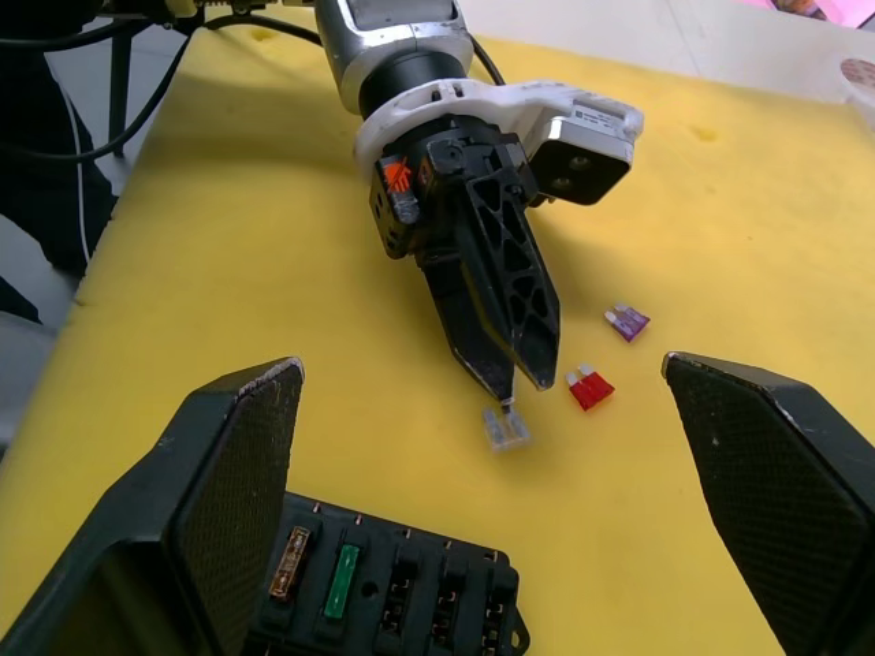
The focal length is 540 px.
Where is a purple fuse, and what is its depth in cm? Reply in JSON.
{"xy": [624, 317], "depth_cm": 27.3}
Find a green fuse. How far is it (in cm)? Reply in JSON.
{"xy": [335, 604], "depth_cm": 15.1}
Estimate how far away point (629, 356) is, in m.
0.26
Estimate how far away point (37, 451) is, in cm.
18.4
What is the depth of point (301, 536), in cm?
15.9
